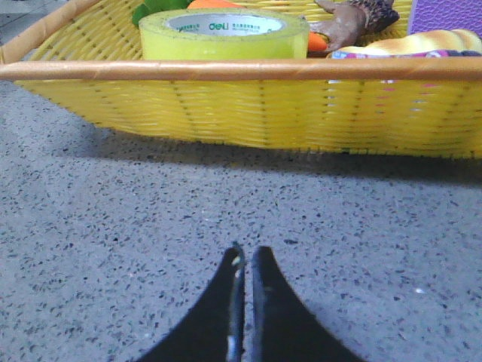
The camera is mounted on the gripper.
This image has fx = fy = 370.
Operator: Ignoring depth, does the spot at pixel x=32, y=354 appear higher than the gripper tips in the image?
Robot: No.
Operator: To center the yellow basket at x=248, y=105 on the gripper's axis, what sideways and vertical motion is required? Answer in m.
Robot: The in-plane displacement from the gripper axis to the yellow basket at x=248, y=105 amounts to 0.003 meters to the right and 0.038 meters up.
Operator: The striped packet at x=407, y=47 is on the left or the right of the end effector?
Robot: Right, judging by the image.
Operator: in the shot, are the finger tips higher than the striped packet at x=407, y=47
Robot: No.
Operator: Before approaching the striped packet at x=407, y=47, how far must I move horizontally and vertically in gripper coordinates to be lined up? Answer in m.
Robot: Shift 0.107 meters to the right and 0.063 meters up.
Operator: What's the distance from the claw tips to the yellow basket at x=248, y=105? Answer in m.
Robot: It measures 0.096 meters.
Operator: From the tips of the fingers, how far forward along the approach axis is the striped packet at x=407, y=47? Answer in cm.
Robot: 15.5 centimeters more.
